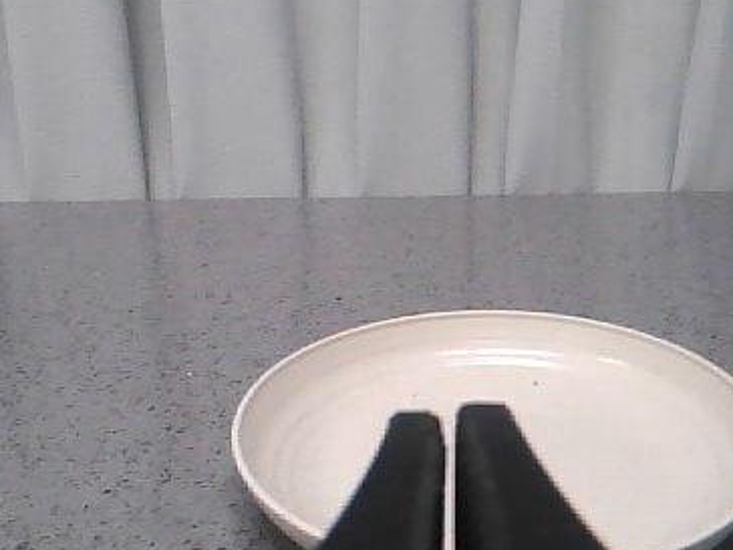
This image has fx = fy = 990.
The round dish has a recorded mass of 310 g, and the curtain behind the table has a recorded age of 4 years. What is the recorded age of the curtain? 4 years
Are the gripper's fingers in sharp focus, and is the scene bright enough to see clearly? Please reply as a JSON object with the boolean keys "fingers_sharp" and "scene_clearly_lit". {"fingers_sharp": false, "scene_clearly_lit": true}
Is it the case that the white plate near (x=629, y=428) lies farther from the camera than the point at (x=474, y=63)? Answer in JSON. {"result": false}
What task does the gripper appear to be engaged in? Possibly approaching a shallow dish
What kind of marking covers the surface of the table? Small dark speckles
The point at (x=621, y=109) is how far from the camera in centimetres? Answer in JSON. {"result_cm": 75.5}
